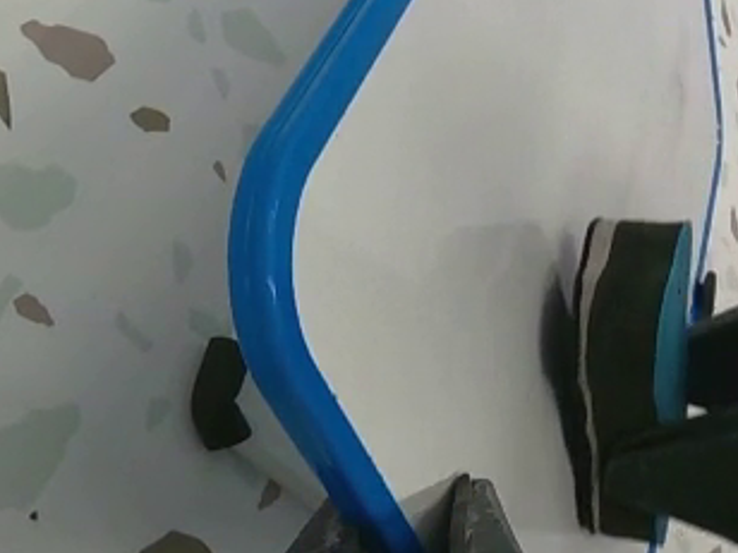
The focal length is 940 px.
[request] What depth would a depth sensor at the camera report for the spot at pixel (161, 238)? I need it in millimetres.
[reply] Measured from the camera, the spot at pixel (161, 238) is 219mm away.
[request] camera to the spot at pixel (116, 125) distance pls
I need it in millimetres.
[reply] The z-distance from the camera to the spot at pixel (116, 125) is 216mm.
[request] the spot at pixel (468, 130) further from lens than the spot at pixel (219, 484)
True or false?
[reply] false
